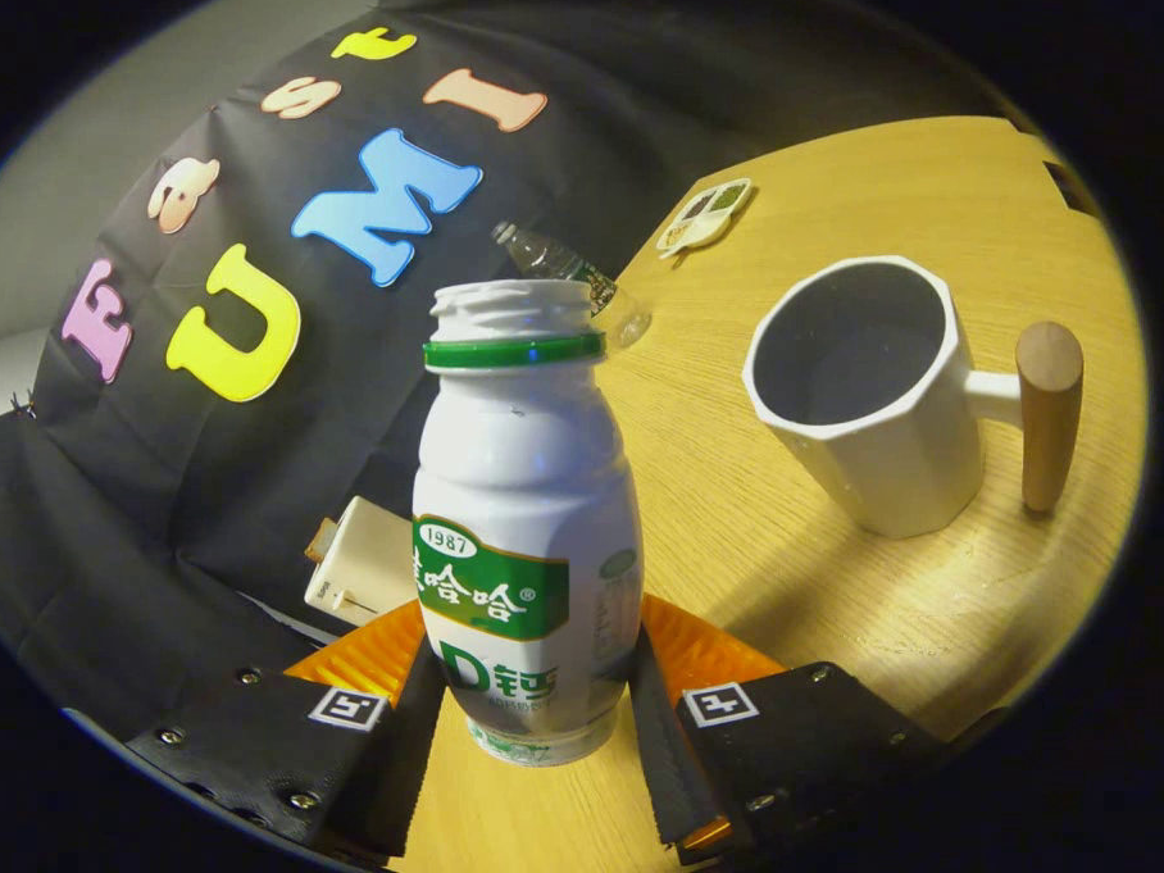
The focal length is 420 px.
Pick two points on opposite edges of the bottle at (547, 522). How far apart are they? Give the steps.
Actual size ≈ 4.9 cm
Edges: (414, 525), (639, 520)
Apparent size = sqrt((639 - 414)^2 + (525 - 520)^2) = 225 px
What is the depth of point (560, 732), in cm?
9.5
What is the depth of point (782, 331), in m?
0.11
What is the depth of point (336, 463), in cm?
74.7
